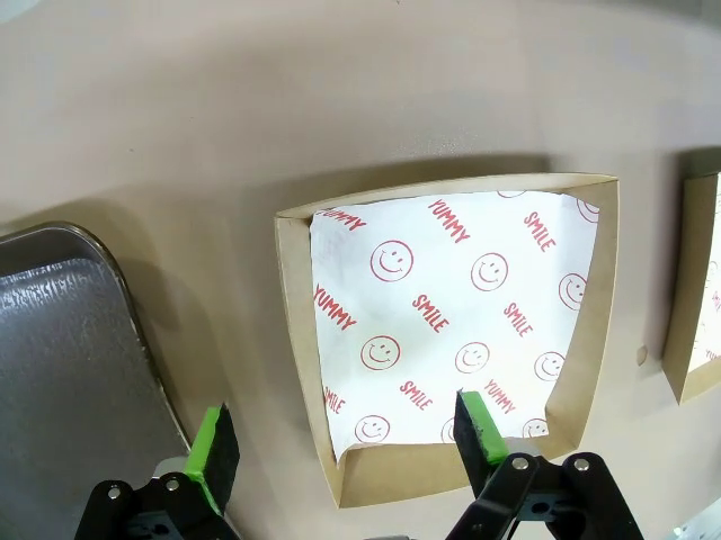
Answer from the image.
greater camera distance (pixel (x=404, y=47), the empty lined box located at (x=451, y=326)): the empty lined box located at (x=451, y=326)
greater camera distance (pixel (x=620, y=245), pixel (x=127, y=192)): pixel (x=620, y=245)
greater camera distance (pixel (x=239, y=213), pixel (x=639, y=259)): pixel (x=639, y=259)
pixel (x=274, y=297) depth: 17.3cm
